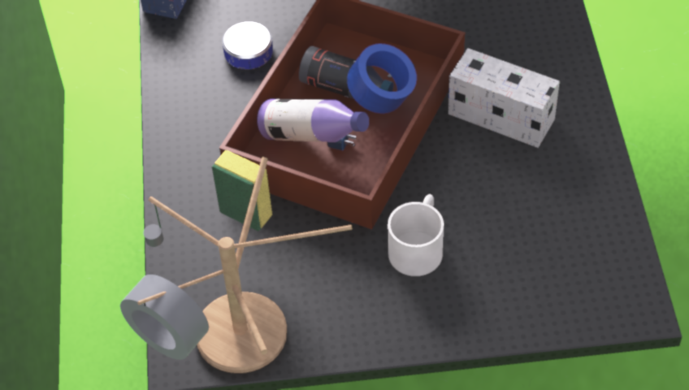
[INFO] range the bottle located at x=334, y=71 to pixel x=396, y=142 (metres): 0.16
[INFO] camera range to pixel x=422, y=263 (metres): 2.13
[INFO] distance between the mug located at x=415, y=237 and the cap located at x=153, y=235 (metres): 0.43
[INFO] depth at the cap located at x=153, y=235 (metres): 1.99
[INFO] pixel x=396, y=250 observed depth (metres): 2.12
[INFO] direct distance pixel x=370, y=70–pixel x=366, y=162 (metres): 0.16
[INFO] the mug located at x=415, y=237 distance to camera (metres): 2.19
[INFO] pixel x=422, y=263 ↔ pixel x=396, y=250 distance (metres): 0.04
